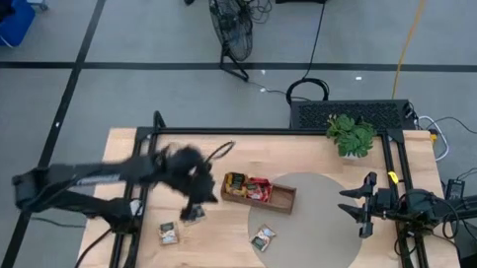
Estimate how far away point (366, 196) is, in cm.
87.2
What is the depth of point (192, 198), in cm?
88.0
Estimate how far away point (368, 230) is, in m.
0.806
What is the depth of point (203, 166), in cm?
90.5
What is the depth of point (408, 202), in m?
0.787
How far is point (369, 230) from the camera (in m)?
0.806
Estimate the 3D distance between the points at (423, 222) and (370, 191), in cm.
15.3
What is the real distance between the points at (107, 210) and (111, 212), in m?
0.014
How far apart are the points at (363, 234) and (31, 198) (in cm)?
78.0
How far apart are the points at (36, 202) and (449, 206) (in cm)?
100.1
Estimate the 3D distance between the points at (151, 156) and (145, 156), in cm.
1.4
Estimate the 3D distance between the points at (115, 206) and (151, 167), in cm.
23.7
